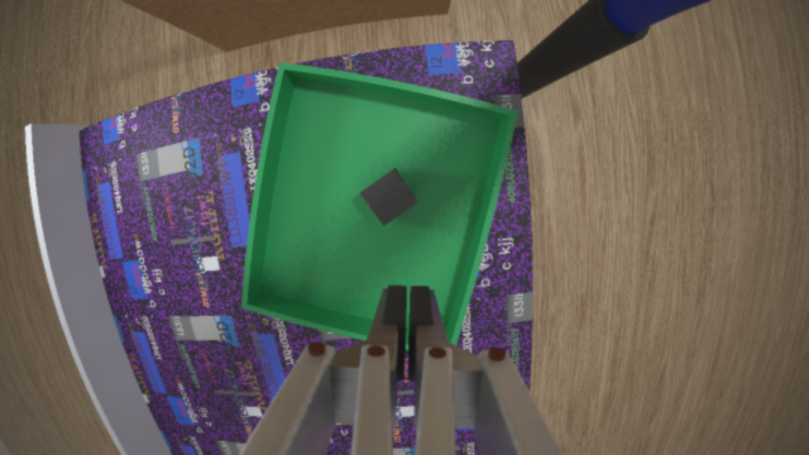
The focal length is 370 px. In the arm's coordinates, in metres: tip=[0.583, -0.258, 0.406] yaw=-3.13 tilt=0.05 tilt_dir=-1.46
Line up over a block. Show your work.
Block: pixel (389, 196)
Where the gripper would land: (412, 203)
Offset right in the image ≈ -0.025 m
Offset up in the image ≈ 0.013 m
Image right, in the arm's axes = (cos(yaw), sin(yaw)) = (cos(-3.13), sin(-3.13)) = (-1.000, -0.012)
Image up, in the arm's axes = (-sin(yaw), cos(yaw)) = (0.012, -1.000)
Move = offset right · image right + offset up · image up = -0.025 · (-1.000, -0.012) + 0.013 · (0.012, -1.000) = (0.025, -0.013) m
New position = tip + move = (0.583, -0.258) + (0.025, -0.013) = (0.608, -0.271) m
Distance to move = √(0.025² + (-0.013)²) = 0.028 m
Lined up already (within 0.02 m)? 0.028 ≥ 0.02, so no
